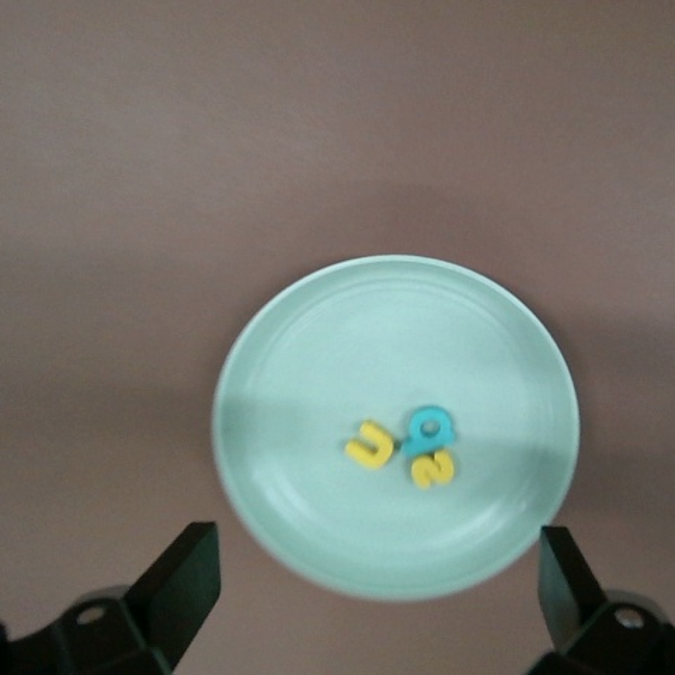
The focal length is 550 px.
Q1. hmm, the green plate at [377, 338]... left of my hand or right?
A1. left

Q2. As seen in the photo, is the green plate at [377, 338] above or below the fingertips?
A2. above

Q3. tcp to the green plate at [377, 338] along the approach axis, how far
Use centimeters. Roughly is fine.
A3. 15

